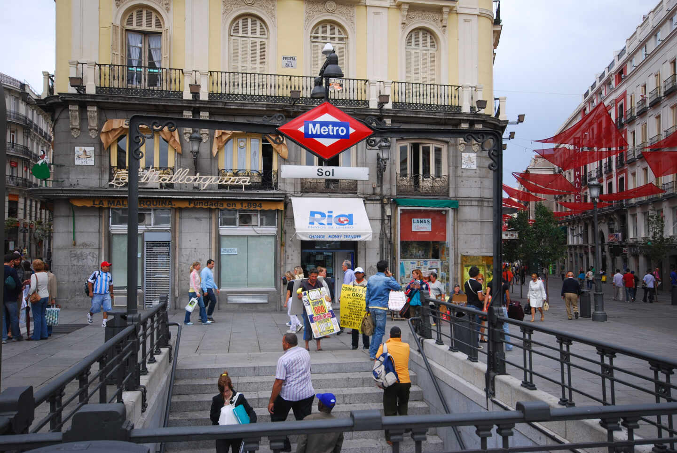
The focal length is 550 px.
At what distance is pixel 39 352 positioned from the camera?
422 inches

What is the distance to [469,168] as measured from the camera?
22250 mm

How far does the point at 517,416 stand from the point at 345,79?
1941 cm

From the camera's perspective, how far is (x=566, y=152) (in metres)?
23.1

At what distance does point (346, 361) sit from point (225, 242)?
10661 mm

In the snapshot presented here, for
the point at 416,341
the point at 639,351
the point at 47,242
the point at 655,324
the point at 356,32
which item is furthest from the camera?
the point at 47,242

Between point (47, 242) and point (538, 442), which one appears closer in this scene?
point (538, 442)

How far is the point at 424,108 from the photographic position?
21.9m

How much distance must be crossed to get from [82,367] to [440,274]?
18905 millimetres

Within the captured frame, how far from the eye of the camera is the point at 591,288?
39.5 m

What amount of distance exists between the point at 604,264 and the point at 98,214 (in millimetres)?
51610

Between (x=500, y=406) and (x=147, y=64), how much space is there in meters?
18.2

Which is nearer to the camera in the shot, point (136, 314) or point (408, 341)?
point (136, 314)

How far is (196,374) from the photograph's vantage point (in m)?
9.73

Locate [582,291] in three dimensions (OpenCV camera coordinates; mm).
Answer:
(8880, 2355, 19859)

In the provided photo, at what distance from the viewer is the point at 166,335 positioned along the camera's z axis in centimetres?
1030

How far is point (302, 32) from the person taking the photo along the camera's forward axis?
2153 centimetres

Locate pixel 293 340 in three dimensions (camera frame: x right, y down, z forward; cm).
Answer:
(-63, 159, 757)

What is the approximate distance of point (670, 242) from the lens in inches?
1286

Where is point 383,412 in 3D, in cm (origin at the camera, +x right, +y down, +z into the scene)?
(75, 310, 907)

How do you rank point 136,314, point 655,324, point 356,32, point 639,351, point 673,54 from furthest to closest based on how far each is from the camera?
1. point 673,54
2. point 356,32
3. point 655,324
4. point 136,314
5. point 639,351

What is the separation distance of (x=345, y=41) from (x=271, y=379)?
1596 cm

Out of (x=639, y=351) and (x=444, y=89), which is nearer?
(x=639, y=351)
